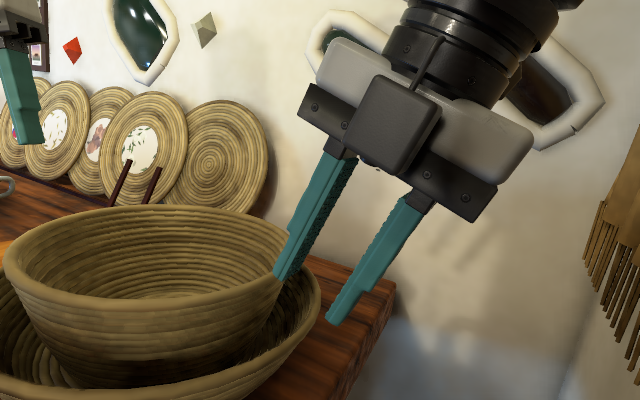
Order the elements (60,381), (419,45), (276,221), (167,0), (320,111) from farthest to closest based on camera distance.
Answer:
(167,0)
(276,221)
(60,381)
(320,111)
(419,45)

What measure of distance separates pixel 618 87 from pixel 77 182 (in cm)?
122.7

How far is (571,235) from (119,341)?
0.623 m

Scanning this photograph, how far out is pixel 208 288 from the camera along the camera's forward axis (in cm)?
48.9

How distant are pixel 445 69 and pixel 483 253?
524 mm

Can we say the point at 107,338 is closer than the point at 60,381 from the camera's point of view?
Yes

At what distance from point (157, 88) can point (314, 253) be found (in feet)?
2.006

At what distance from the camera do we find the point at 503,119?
144 mm

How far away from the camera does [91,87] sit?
996mm

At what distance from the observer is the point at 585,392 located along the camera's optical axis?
0.474 metres

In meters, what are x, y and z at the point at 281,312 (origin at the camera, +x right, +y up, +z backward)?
(-0.052, -0.152, -0.442)

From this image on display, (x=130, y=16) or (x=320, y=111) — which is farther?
(x=130, y=16)

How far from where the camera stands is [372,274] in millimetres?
195

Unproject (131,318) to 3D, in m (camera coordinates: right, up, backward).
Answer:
(-0.140, -0.088, -0.243)

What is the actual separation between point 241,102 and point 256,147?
0.127 meters

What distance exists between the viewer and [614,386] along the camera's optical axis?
40.7 centimetres

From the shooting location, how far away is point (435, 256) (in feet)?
2.037

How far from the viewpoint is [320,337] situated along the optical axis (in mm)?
445

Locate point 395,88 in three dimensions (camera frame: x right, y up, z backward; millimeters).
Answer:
(32, 48, -140)

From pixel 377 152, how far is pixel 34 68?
1420mm

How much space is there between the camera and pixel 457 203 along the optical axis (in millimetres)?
156

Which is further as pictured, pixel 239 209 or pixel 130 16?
pixel 130 16

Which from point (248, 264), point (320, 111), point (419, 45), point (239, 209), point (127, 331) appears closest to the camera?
point (419, 45)
